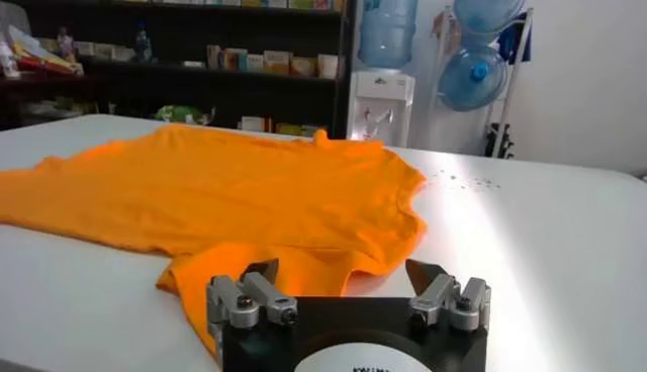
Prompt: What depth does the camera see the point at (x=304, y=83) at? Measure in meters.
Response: 1.955 meters.

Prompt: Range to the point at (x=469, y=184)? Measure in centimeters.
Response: Approximately 52.7 centimeters.

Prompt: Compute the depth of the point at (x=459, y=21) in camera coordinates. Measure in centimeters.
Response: I'd estimate 142.7 centimeters.

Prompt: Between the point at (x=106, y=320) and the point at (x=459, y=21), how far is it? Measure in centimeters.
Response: About 161.8 centimeters.

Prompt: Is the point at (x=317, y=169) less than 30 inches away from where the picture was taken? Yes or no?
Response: Yes.

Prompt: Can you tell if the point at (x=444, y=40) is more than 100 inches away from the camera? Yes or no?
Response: No.

